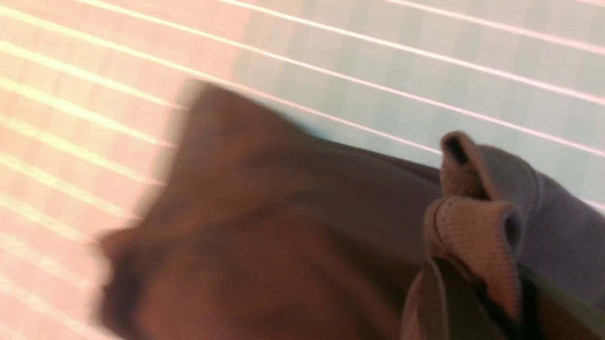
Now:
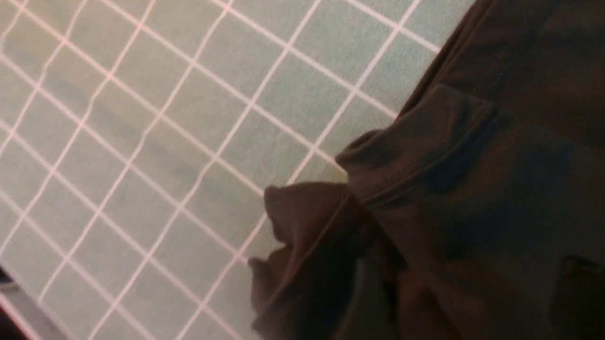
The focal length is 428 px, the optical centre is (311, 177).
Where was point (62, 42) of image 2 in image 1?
out of view
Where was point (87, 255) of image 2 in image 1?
out of view
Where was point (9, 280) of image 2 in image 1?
out of view
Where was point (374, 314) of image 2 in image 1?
on the gripper
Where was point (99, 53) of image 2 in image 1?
out of view
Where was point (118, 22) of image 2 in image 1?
out of view
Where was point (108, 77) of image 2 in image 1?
out of view
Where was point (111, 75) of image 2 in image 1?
out of view
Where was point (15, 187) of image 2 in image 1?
out of view
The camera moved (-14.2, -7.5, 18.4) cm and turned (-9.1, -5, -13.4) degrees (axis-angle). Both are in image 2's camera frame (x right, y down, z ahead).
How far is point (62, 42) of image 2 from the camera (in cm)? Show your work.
In image 1: out of view, so can't triangulate
Estimated depth ≈ 28.8 cm
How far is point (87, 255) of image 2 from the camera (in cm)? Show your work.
In image 1: out of view, so can't triangulate
Estimated depth ≈ 27.8 cm
